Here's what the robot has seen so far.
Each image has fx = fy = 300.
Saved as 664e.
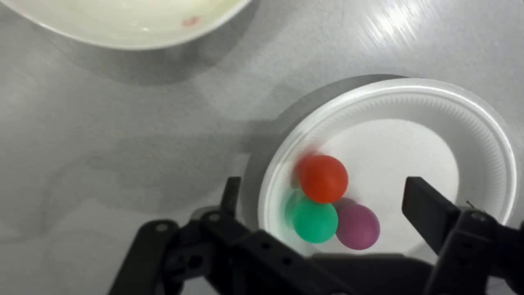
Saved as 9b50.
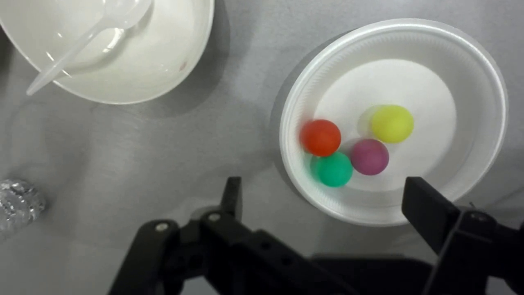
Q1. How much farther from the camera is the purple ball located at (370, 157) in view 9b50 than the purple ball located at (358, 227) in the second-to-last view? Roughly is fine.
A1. 58 millimeters

